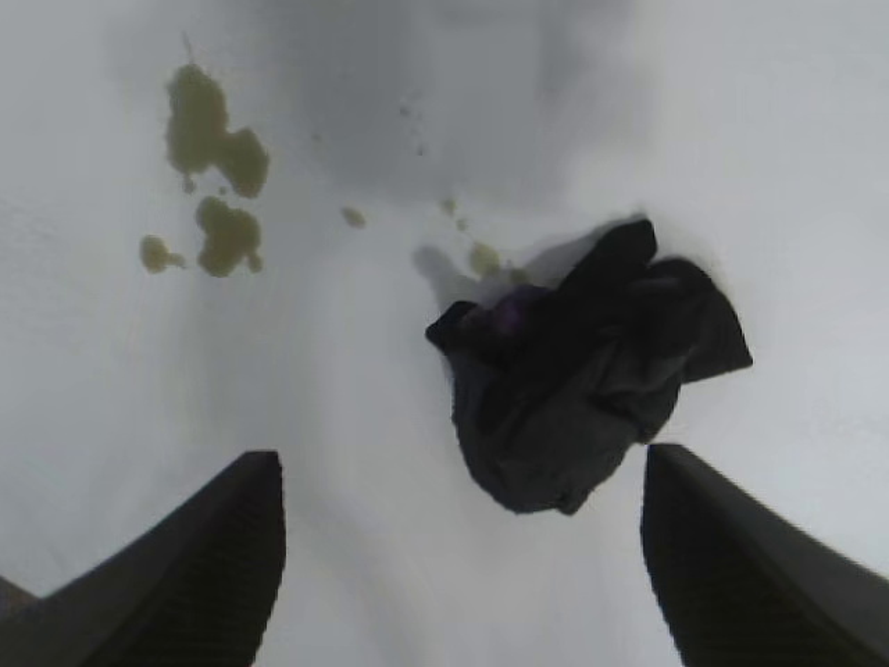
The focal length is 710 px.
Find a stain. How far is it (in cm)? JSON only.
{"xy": [232, 229], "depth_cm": 27.9}
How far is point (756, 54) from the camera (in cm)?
21.2
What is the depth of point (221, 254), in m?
0.28
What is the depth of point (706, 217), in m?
0.23
